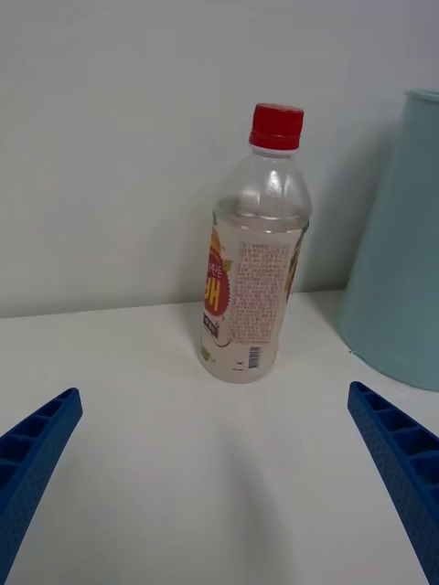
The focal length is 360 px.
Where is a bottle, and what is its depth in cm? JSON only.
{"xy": [251, 248], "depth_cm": 23.4}
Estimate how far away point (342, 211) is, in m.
0.39
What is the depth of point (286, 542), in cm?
19.5
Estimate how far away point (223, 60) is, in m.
0.28
